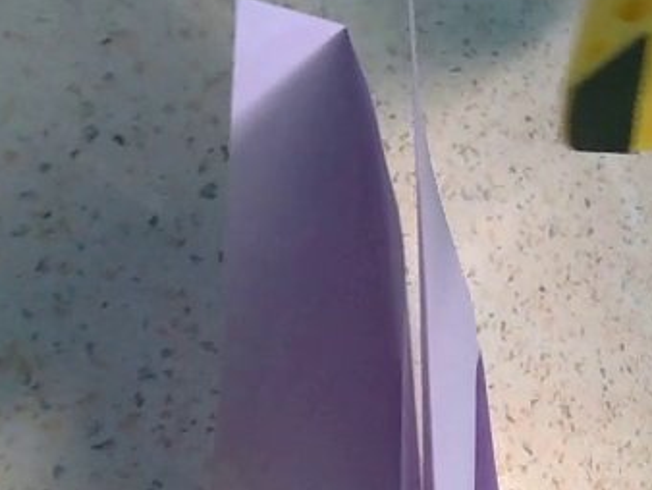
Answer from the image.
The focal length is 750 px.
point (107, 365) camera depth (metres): 0.144
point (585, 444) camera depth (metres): 0.252
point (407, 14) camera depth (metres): 0.213
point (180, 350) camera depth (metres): 0.155
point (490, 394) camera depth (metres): 0.220
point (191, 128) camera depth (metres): 0.163
